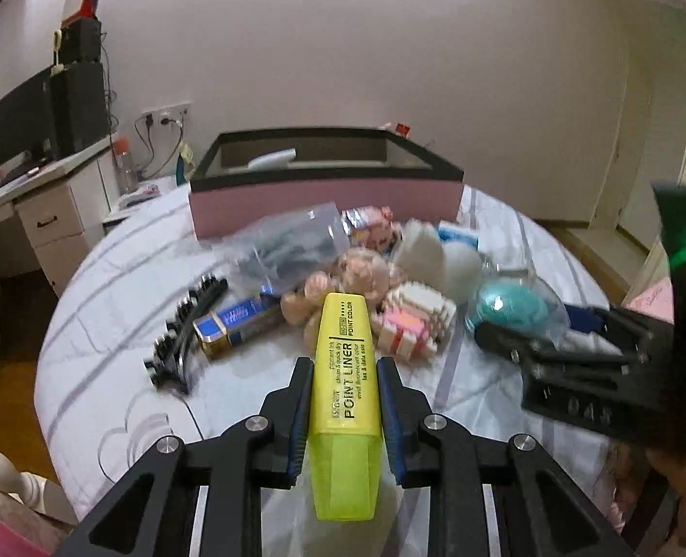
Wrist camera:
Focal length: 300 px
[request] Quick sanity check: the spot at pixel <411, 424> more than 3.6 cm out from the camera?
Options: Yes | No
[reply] Yes
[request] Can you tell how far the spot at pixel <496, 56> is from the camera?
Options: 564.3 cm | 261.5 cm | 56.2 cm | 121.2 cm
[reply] 121.2 cm
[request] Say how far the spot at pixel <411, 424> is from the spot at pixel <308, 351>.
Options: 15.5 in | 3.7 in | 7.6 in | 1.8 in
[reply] 3.7 in
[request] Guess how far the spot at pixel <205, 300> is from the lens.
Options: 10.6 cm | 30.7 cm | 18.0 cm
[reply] 18.0 cm
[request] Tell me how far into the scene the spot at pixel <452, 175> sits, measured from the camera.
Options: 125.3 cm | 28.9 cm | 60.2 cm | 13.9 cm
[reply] 28.9 cm
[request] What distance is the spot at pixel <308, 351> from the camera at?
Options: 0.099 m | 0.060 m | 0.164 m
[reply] 0.164 m
